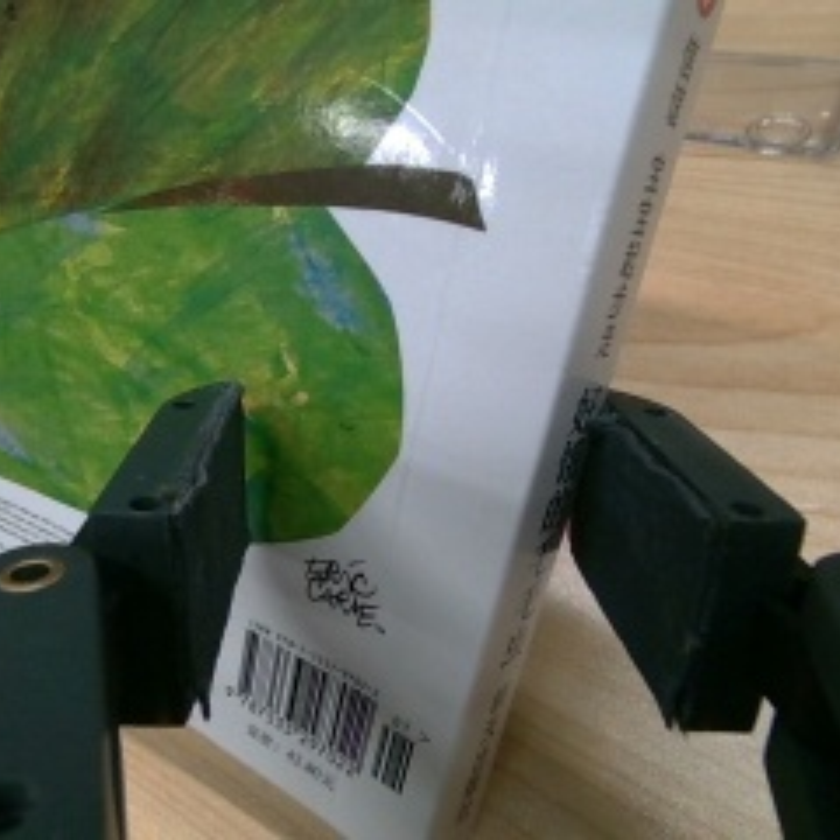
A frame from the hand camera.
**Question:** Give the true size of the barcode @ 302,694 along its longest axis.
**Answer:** About 0.8 inches.

